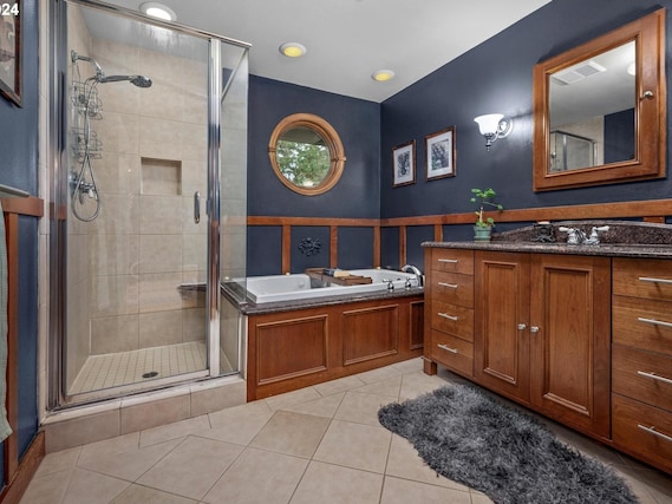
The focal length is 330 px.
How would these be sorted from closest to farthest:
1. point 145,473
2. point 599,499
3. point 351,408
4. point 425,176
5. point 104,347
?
1. point 599,499
2. point 145,473
3. point 351,408
4. point 104,347
5. point 425,176

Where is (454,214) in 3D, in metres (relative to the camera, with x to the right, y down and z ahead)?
(1.05, -0.34, 2.91)

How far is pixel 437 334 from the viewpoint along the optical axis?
2.27 m

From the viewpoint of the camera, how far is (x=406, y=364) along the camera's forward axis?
2.58m

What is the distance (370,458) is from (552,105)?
237 centimetres

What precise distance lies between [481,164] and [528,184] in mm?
465

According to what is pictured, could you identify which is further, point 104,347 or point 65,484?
point 104,347

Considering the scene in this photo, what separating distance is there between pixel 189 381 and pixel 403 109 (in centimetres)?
319

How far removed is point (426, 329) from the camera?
2358 millimetres

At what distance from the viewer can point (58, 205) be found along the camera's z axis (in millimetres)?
1741

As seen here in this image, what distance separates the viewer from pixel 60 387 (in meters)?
1.72

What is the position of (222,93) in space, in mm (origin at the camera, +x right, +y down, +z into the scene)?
(-713, -999, 2099)

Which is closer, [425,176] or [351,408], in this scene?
[351,408]

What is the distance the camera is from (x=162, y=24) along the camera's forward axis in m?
1.95

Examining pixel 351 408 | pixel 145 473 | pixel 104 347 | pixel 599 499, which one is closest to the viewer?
pixel 599 499

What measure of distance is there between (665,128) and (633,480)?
1.67 metres

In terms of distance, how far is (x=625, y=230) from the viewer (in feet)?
5.67

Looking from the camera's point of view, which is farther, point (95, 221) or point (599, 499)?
point (95, 221)

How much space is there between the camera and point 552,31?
2141 millimetres

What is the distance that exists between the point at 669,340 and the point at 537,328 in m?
0.50

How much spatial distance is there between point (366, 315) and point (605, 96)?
6.53ft

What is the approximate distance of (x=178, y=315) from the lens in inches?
101

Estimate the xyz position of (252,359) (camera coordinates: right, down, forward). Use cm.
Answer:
(-51, 66, 203)
